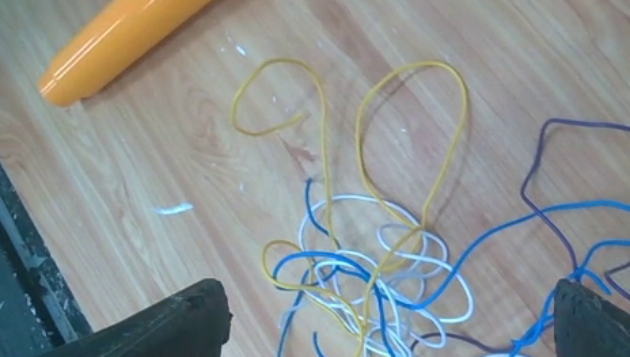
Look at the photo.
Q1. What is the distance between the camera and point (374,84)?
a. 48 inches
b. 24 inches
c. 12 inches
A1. c

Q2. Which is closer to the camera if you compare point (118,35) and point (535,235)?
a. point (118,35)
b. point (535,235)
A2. b

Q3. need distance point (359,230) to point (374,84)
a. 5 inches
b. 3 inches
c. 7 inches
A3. b

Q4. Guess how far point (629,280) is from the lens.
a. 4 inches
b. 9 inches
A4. b

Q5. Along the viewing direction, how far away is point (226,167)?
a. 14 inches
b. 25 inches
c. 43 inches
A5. a

